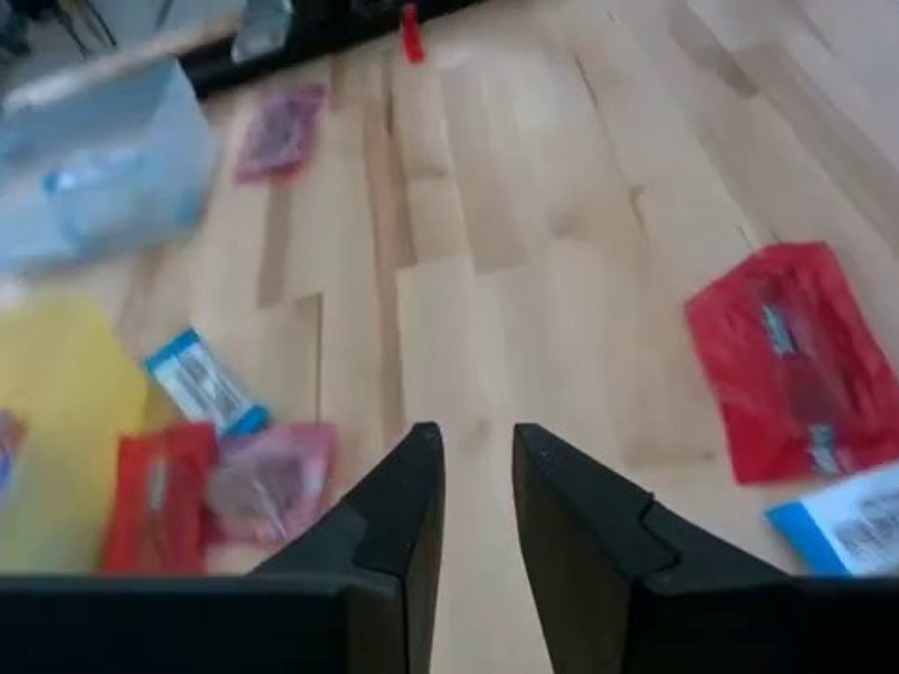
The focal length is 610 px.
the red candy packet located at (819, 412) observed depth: 0.219 m.
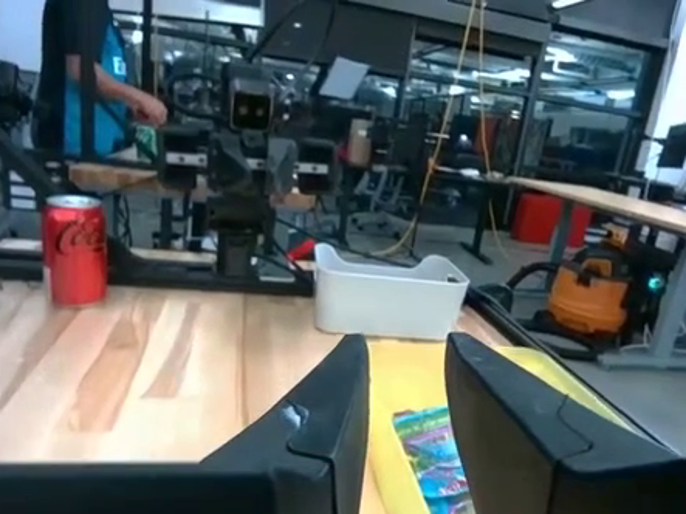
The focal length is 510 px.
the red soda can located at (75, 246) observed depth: 0.555 m.
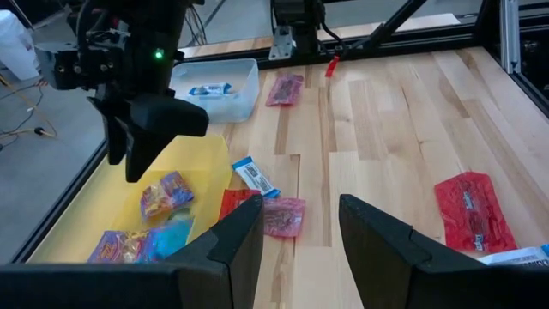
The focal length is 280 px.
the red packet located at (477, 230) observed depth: 0.298 m.
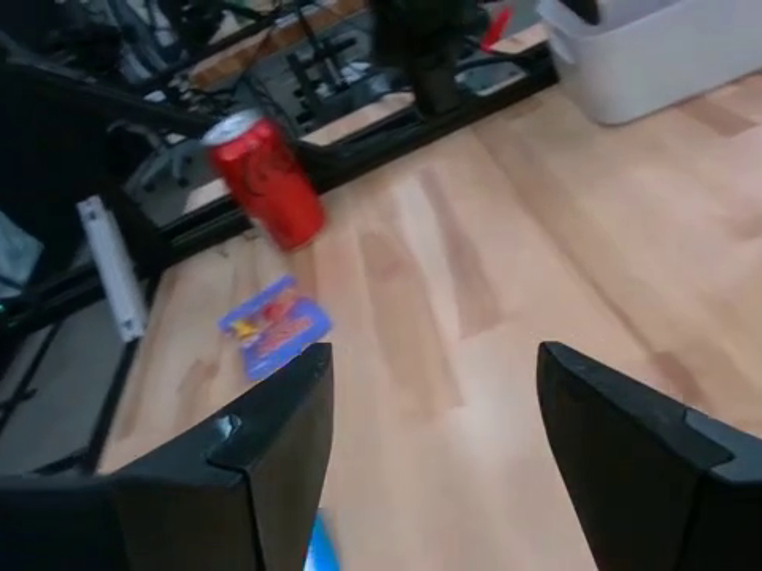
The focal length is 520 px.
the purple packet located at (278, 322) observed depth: 0.412 m.
